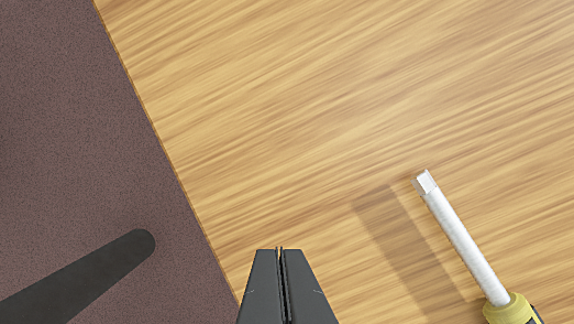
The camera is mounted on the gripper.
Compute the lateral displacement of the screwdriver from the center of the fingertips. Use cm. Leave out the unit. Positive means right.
12.3
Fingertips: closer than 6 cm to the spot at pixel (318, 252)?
no
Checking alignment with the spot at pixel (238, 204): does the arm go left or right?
left
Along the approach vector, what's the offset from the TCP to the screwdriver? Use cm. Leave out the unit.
5.3
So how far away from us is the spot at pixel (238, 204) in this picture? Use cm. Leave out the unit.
22.4
